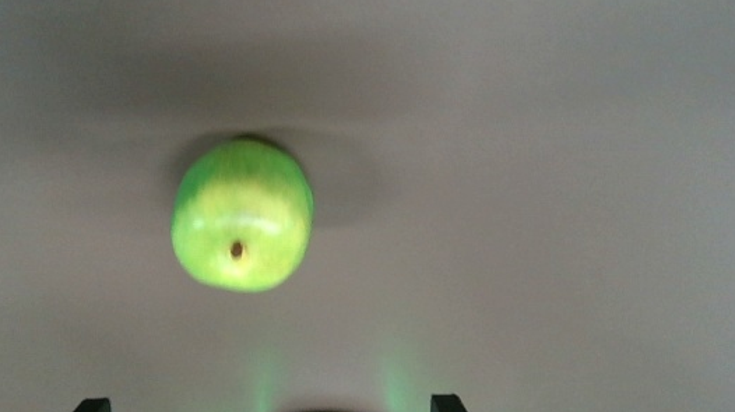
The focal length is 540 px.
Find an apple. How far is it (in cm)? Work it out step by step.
Location: (243, 206)
Endpoints: (228, 288), (258, 140)
Span in the image = √((258 - 228)² + (288 - 140)²) = 151 px
True span ≈ 8.2 cm
Distance from the camera = focal length · true span / span in the image = 540 · 8.2 / 151 = 29.3 cm
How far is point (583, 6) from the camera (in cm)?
24.9
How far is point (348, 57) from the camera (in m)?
0.27
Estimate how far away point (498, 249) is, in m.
0.36
